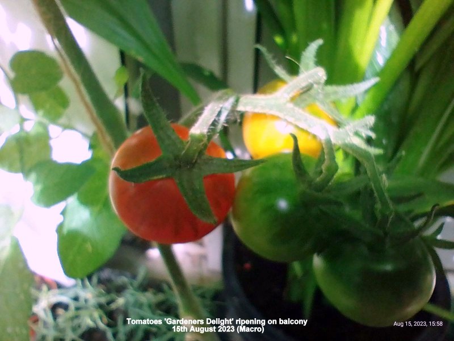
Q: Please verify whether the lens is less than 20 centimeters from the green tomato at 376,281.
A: yes
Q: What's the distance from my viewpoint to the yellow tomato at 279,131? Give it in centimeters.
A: It's 17.7 centimeters away.
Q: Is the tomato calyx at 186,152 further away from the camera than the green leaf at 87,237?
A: no
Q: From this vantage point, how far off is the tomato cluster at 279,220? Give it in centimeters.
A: Close to 15.6 centimeters.
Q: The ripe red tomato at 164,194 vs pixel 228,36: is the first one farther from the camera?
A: no
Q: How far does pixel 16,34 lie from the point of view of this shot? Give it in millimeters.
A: That's 237 millimeters.
